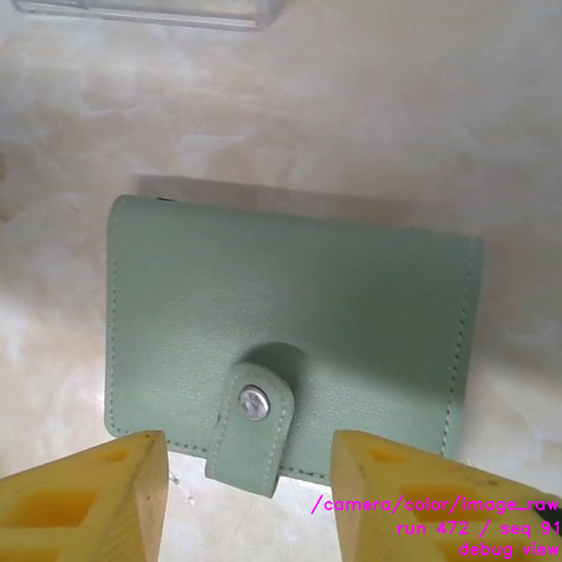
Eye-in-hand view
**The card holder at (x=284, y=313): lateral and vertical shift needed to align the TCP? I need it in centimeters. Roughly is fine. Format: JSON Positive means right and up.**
{"right_cm": 1, "up_cm": 0}

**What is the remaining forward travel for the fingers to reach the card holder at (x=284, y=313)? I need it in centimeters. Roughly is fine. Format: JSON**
{"result_cm": 5}

